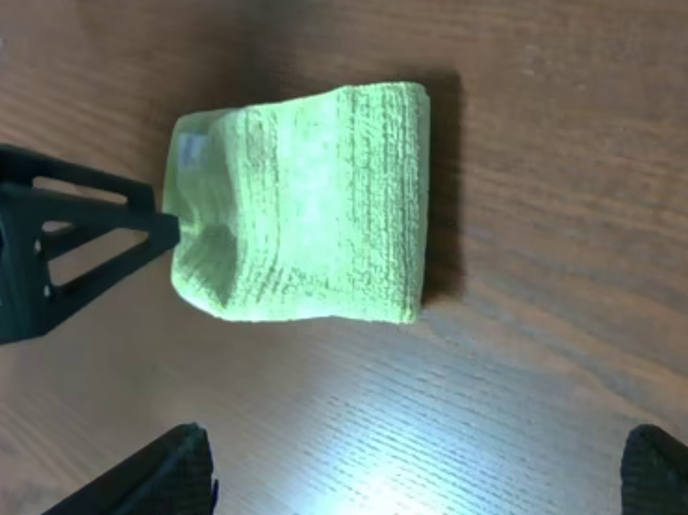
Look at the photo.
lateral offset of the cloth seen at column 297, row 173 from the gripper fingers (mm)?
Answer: My estimate is 57 mm to the left.
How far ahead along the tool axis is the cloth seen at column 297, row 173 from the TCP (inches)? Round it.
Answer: 9 in along the approach axis.
